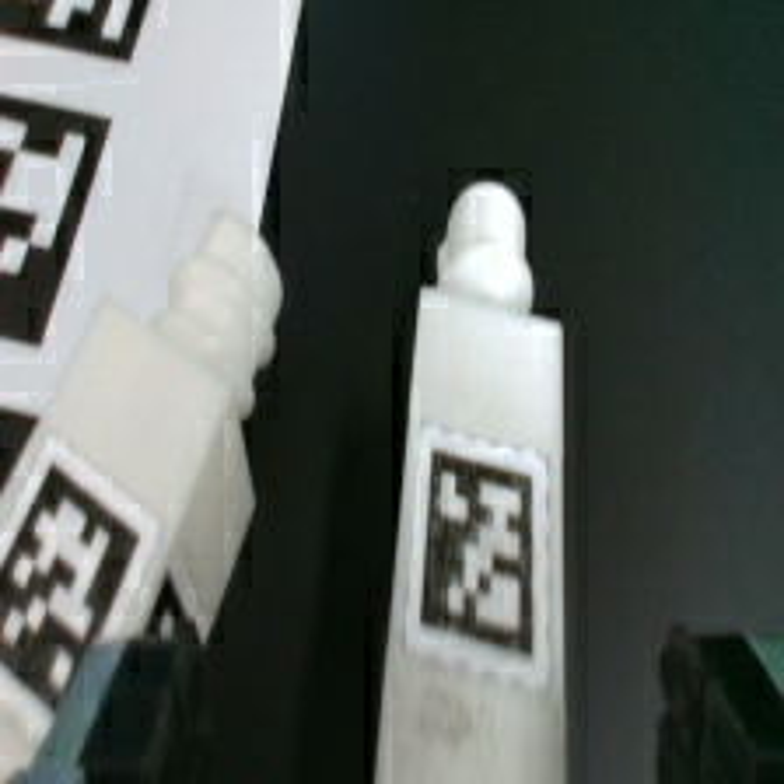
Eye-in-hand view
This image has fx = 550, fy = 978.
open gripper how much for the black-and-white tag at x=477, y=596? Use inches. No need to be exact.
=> Probably around 1 inch.
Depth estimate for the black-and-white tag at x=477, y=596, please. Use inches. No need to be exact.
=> 4 inches, roughly.
